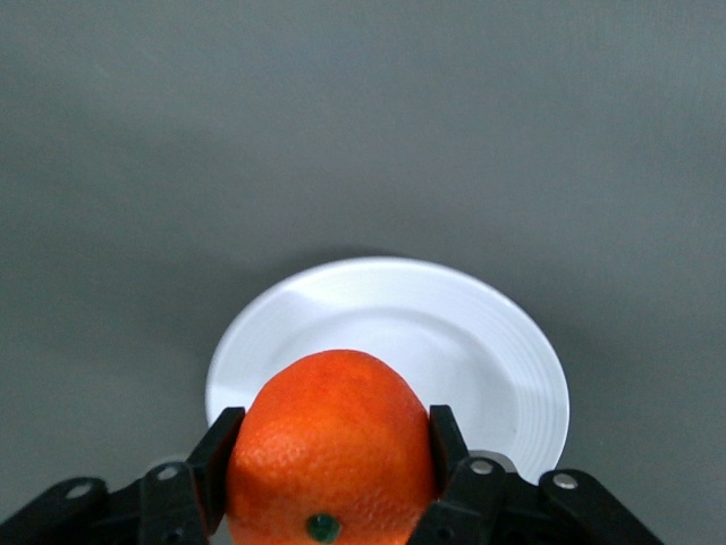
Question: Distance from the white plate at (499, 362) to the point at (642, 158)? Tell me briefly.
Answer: I get 13.7 cm.

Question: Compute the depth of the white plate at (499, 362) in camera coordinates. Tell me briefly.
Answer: About 26.2 cm.

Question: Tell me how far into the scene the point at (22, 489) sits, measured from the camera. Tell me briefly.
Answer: Looks like 35.9 cm.

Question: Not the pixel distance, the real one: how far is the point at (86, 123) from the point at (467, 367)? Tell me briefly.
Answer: Straight line: 26.5 cm.

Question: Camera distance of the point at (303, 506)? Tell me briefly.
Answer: Somewhere near 11.9 cm.

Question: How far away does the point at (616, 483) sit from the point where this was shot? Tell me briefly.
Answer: Looks like 31.7 cm.

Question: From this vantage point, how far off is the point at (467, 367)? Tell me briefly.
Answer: The camera is 27.2 cm from the point at (467, 367).

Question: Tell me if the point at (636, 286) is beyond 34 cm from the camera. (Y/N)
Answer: N

